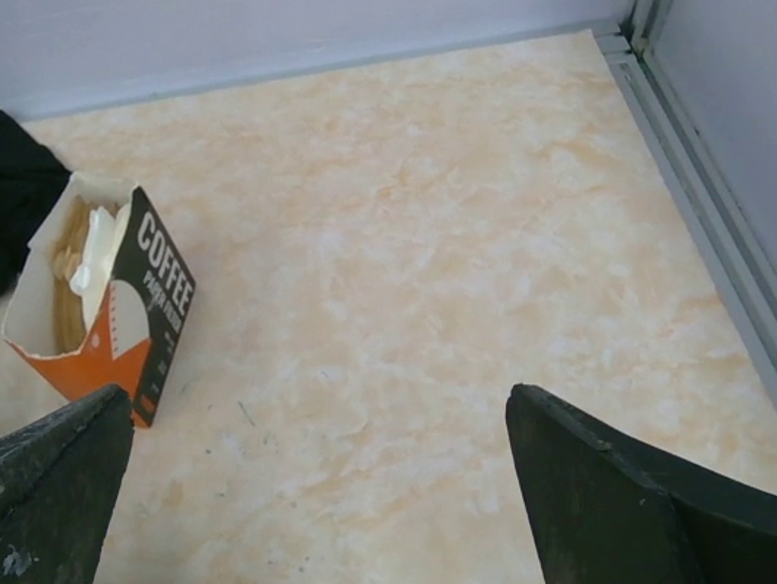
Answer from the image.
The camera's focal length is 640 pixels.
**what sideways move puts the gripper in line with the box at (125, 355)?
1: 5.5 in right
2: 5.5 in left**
2

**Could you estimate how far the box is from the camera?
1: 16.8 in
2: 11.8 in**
1

